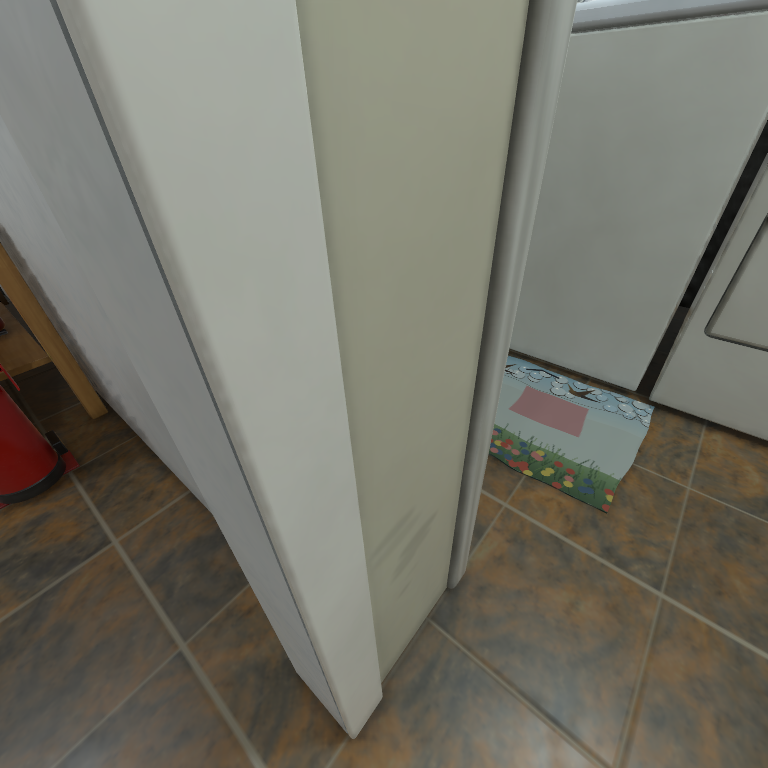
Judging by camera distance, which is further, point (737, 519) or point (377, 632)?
point (737, 519)

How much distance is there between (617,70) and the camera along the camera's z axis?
0.838 meters

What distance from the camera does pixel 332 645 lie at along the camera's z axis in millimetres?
357

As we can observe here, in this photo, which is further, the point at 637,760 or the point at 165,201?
the point at 637,760

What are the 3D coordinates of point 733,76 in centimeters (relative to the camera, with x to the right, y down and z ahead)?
(68.4, -60.1, 73.7)

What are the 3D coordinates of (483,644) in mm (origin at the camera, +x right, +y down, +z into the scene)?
(174, 455, 658)

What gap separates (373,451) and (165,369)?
0.535 feet

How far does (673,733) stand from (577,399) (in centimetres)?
78.2

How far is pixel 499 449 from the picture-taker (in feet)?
3.295

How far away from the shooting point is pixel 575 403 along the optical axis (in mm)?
1147

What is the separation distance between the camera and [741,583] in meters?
0.723

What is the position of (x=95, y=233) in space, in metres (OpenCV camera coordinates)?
(-0.125, -0.065, 0.164)

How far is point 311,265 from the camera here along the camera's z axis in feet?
0.554

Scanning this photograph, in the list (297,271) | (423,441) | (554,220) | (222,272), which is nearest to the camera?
(222,272)

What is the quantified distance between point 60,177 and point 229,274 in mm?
91

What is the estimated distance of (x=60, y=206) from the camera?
17.9 centimetres

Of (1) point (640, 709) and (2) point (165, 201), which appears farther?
(1) point (640, 709)

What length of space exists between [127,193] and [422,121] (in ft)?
0.525

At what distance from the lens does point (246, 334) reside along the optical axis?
156 millimetres

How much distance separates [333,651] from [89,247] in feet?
1.259

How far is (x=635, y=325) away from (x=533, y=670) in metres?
0.902

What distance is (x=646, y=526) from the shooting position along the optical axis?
2.700 ft

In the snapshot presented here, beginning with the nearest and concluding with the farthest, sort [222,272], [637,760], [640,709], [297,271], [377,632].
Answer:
[222,272], [297,271], [377,632], [637,760], [640,709]
